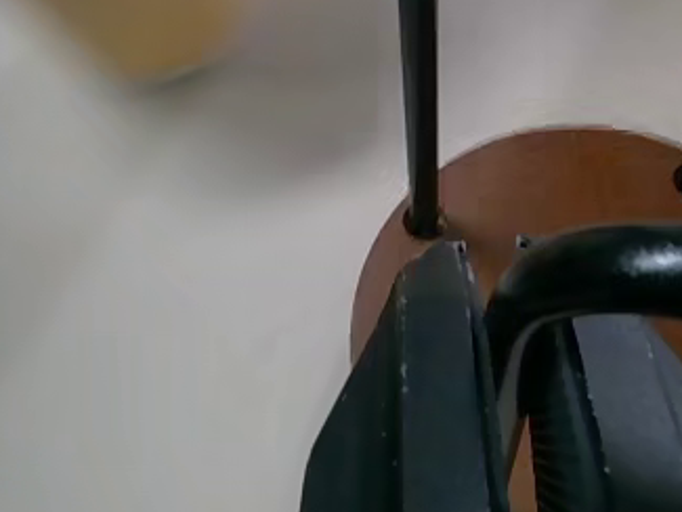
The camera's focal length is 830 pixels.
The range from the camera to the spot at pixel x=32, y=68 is 24 cm.
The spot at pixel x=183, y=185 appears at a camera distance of 22 cm.
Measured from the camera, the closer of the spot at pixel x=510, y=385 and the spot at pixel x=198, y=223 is the spot at pixel x=510, y=385.
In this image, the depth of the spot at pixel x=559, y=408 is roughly 7 cm.
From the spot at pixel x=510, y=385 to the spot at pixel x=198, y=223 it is 14 cm.
